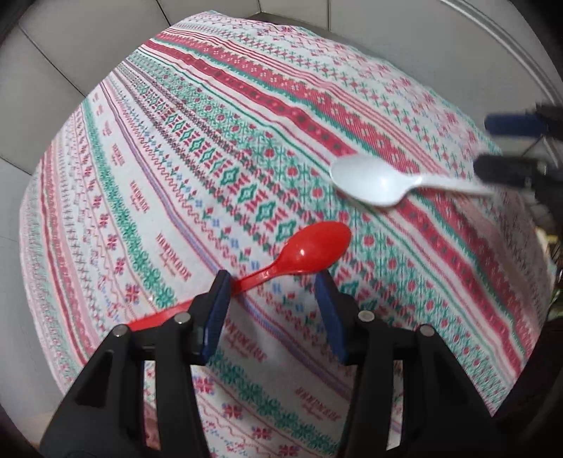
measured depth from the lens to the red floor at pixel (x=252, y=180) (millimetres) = not in view
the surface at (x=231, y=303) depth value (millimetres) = 123
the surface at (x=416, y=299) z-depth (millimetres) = 108
